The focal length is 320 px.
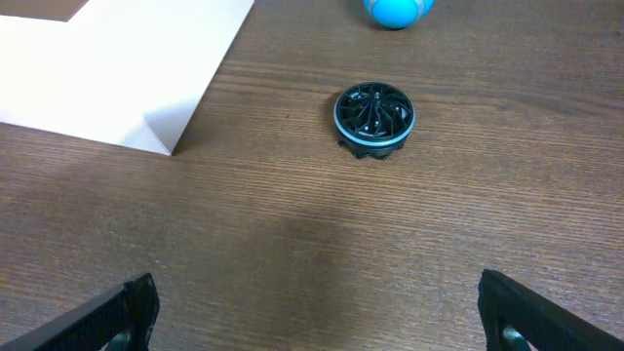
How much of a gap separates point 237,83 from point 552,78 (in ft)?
0.814

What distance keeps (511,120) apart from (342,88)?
0.125m

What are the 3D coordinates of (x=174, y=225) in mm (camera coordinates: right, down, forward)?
(-87, 33, 202)

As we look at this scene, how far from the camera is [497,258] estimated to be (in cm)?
17.9

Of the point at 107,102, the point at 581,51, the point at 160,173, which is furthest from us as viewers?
the point at 581,51

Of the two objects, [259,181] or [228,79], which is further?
[228,79]

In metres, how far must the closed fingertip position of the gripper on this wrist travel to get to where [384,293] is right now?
0.095

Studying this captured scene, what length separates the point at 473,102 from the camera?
235 millimetres

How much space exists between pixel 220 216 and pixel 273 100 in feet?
0.330

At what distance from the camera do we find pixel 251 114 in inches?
9.57

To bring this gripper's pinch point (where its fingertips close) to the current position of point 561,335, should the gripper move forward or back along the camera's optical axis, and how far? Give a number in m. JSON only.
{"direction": "back", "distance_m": 0.031}

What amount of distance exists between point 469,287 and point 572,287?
55mm

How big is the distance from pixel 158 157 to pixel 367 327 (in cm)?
18.0

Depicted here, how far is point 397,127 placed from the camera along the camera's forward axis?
202 mm

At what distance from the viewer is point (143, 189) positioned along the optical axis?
0.711 feet

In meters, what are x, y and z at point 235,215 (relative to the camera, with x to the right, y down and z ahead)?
(-0.047, 0.027, 0.203)

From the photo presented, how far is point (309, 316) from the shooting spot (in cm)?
17.1

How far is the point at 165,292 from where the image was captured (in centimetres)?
18.2

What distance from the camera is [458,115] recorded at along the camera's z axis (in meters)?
0.231

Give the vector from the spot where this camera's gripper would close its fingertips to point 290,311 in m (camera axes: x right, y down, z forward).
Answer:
(-0.010, 0.040, 0.078)

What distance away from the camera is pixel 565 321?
64 mm

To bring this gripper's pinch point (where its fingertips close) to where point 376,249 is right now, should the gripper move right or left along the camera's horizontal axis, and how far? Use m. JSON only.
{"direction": "right", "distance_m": 0.040}

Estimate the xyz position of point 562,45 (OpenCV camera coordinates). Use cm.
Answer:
(21.0, -10.7, 26.0)

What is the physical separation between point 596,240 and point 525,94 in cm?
11.3

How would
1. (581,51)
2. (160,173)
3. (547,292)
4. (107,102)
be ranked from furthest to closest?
(581,51), (160,173), (107,102), (547,292)

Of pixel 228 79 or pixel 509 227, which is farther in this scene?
pixel 228 79
